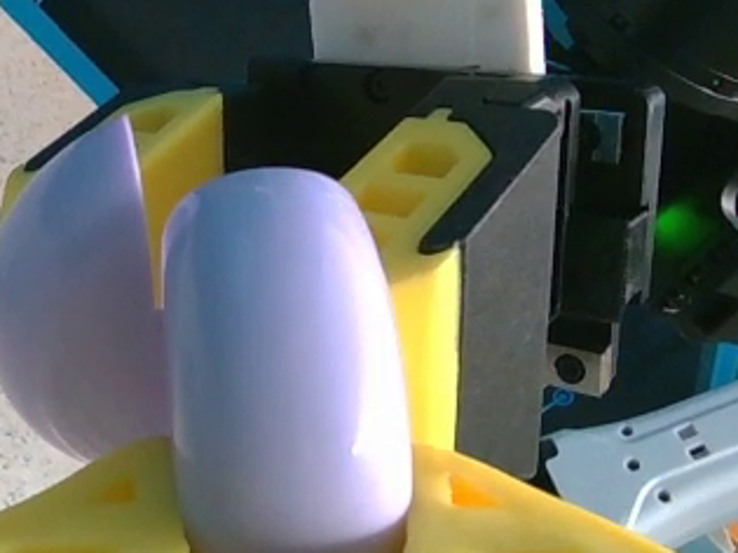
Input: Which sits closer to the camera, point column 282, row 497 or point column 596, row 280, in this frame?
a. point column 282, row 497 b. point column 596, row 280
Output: a
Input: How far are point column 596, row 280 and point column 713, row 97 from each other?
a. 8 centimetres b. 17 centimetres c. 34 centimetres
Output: a
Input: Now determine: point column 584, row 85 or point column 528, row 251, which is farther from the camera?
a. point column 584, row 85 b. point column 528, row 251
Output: a
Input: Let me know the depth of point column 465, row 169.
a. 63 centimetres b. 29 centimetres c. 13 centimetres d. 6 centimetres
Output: c
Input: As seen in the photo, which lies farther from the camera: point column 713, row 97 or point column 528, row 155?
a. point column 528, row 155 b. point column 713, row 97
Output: b
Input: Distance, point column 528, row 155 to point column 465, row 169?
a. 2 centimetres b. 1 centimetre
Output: b
